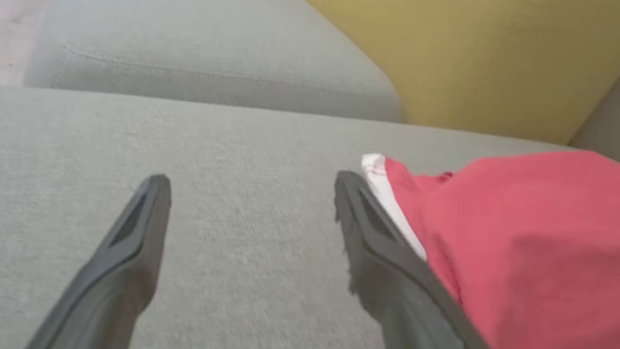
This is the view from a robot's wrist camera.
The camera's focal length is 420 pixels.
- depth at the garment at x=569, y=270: 210 mm
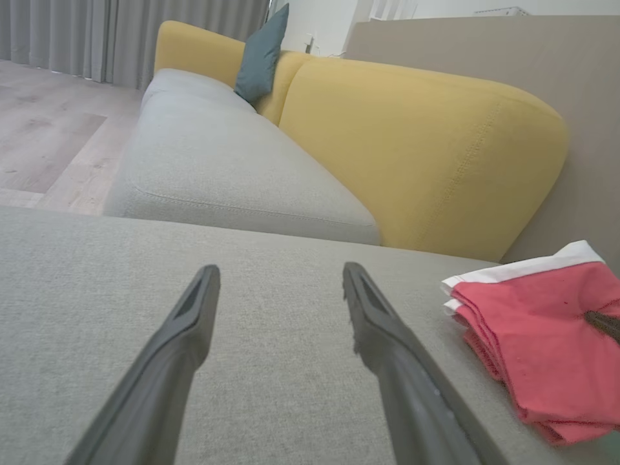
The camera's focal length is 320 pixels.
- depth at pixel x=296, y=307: 288 mm
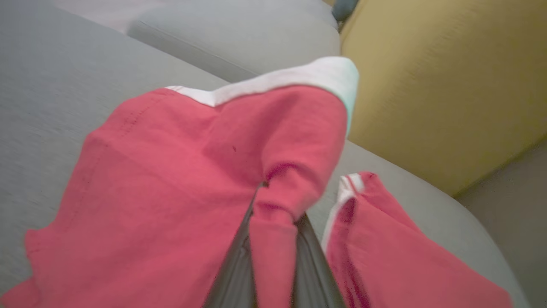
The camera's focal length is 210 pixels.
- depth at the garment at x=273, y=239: 67 mm
